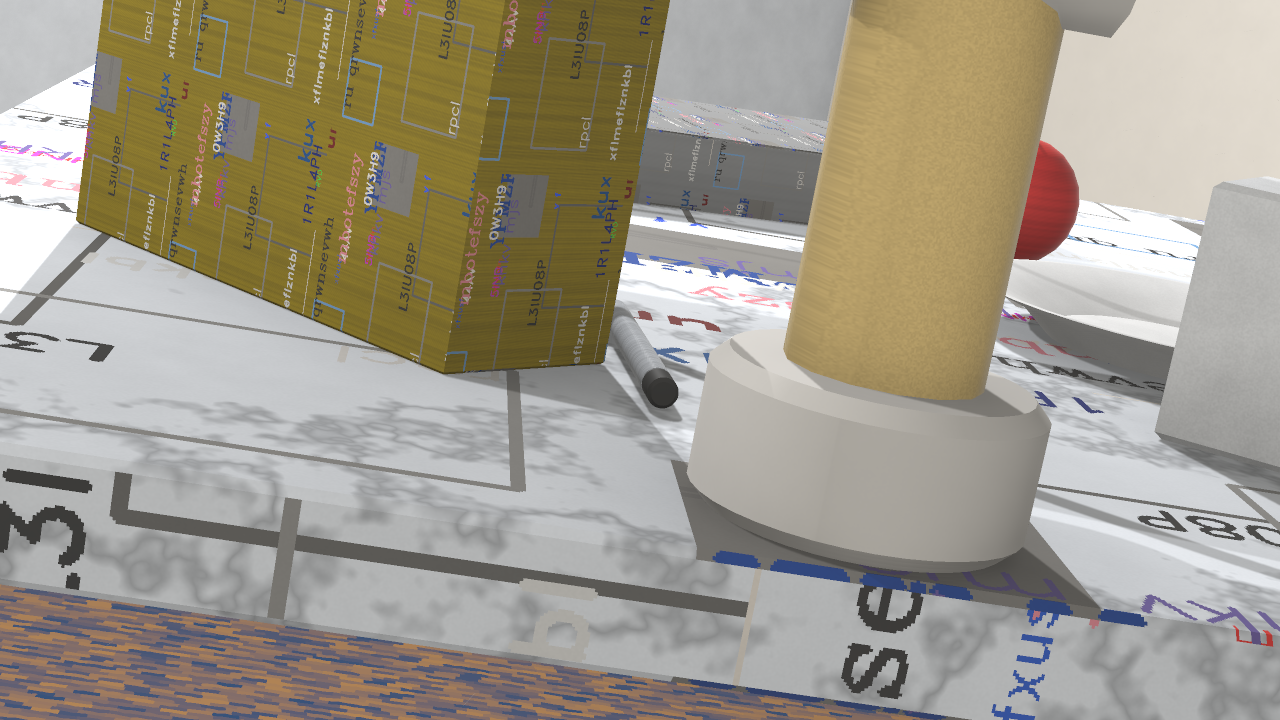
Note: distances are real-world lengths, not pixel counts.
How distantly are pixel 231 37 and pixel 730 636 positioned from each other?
0.251 metres

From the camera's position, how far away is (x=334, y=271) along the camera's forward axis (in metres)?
0.575

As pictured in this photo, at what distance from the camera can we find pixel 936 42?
44.3 cm

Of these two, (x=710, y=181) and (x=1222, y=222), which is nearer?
(x=1222, y=222)

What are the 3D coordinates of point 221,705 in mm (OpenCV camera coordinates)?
(-434, 358, 2221)

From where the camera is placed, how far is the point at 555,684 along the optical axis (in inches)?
96.31

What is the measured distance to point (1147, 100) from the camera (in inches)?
152.21

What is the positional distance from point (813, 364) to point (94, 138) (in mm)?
280

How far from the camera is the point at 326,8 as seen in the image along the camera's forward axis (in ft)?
1.879

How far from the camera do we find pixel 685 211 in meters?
0.909

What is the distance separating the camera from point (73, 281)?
0.577 meters

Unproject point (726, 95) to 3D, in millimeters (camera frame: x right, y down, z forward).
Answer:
(178, -544, 4408)

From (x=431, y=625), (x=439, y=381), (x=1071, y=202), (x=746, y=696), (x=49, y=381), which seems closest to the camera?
(x=431, y=625)

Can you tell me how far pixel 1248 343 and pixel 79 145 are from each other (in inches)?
16.89

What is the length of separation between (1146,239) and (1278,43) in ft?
8.860

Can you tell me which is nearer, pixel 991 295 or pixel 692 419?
pixel 991 295

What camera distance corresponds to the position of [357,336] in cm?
57.0
